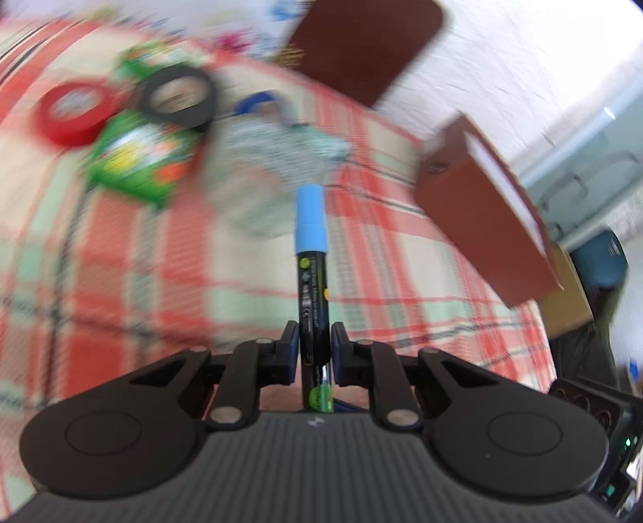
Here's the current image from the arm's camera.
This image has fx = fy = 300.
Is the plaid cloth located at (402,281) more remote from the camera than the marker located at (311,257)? Yes.
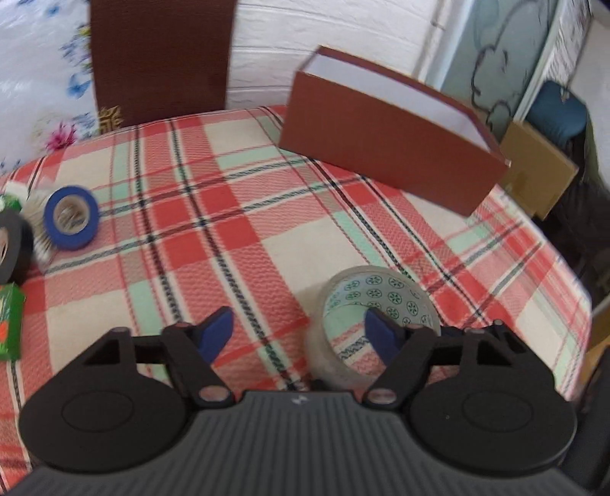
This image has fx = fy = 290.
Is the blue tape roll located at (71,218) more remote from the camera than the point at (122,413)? Yes.
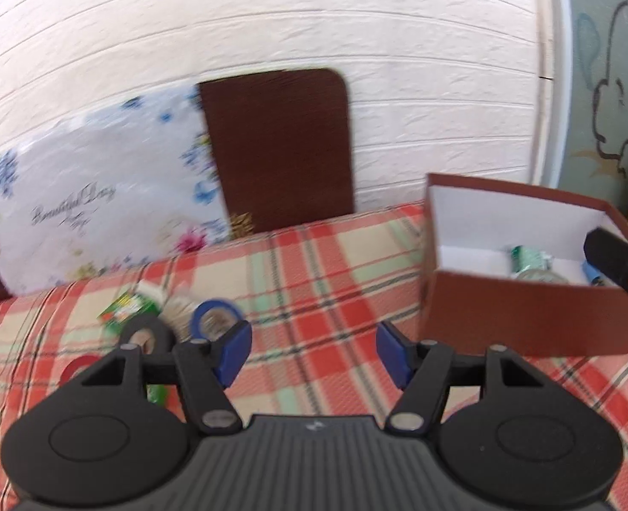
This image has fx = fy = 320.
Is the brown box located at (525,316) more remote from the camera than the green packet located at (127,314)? No.
